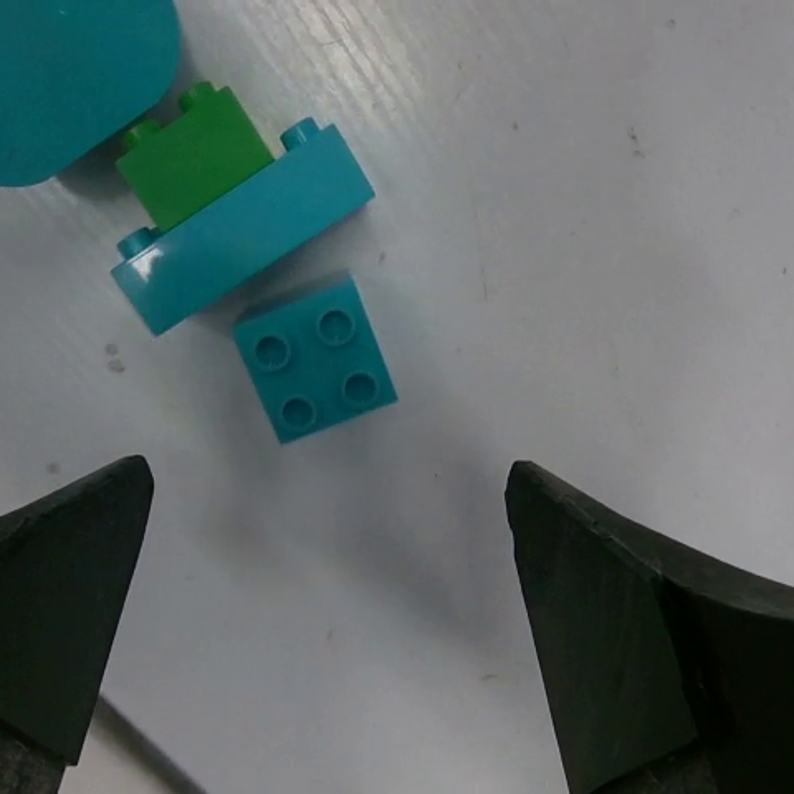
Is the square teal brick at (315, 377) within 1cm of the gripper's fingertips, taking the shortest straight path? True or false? False.
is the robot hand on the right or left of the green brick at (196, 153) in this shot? Right.
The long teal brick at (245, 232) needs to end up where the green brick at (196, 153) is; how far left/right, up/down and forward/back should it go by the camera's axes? Left by 1.1cm / up by 1.7cm / back by 0.4cm.
